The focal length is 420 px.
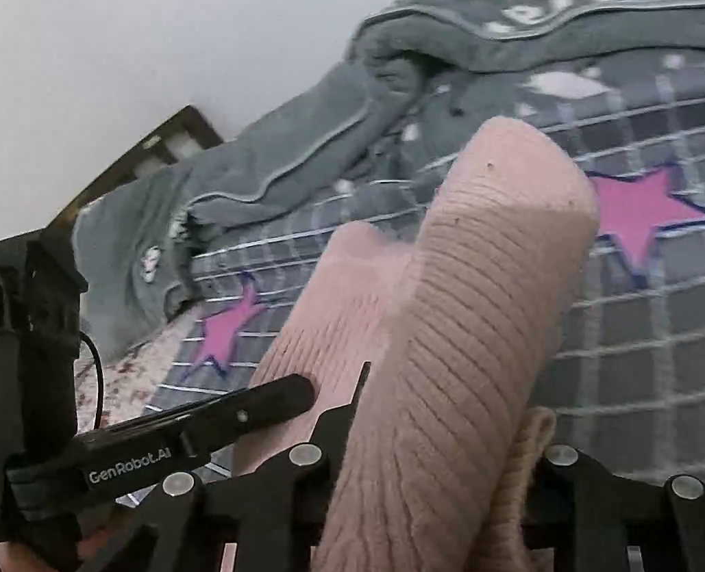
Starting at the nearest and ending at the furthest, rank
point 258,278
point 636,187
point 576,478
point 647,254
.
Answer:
point 576,478
point 647,254
point 636,187
point 258,278

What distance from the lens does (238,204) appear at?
1.889 feet

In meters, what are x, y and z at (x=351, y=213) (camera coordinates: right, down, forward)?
(-0.002, -0.077, 0.452)

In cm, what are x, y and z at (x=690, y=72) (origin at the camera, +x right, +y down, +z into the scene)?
(24.3, -16.2, 20.8)

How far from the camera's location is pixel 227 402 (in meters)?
0.175

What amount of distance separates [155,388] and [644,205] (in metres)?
0.637

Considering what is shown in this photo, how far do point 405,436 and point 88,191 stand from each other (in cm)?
113.1

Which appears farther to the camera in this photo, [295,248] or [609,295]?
[295,248]

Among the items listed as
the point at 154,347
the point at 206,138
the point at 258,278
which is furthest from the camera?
the point at 206,138

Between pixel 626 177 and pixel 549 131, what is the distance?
7.5cm

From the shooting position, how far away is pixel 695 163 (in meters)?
0.226

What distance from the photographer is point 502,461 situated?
0.075 m

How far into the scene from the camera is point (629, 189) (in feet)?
0.845

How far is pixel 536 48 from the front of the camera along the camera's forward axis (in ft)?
1.032

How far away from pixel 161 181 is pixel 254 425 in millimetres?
821

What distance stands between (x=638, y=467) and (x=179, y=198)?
84.9 cm

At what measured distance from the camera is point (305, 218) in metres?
0.491

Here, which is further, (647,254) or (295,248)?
(295,248)

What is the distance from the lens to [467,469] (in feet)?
0.232

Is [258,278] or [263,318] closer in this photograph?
[263,318]

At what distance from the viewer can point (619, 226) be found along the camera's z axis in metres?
0.244

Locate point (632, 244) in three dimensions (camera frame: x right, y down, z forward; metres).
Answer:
(0.180, -0.026, 0.229)

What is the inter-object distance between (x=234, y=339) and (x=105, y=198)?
616 millimetres
